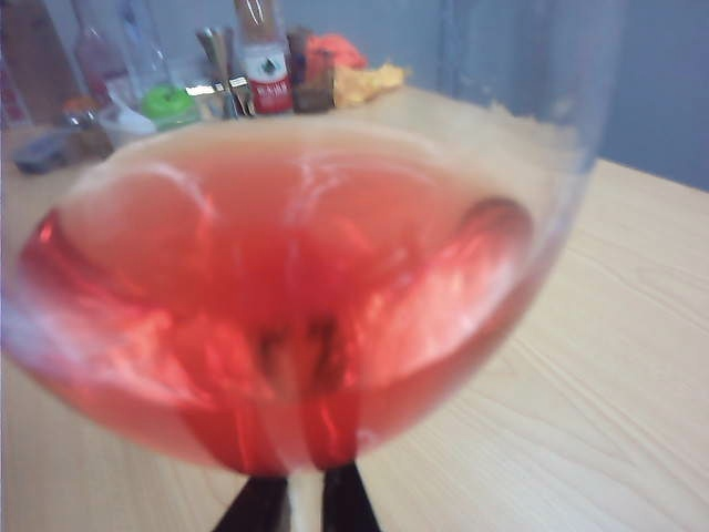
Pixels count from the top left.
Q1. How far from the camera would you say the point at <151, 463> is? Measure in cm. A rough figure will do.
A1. ~33 cm.

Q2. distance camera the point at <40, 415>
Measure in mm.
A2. ~384 mm.

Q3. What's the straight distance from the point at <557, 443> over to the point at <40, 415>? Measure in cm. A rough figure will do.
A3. ~37 cm.

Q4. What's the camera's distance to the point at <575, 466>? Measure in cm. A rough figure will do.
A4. ~30 cm.

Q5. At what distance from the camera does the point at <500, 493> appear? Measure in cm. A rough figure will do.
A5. ~29 cm.

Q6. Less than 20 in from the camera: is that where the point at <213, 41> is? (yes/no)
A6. No.

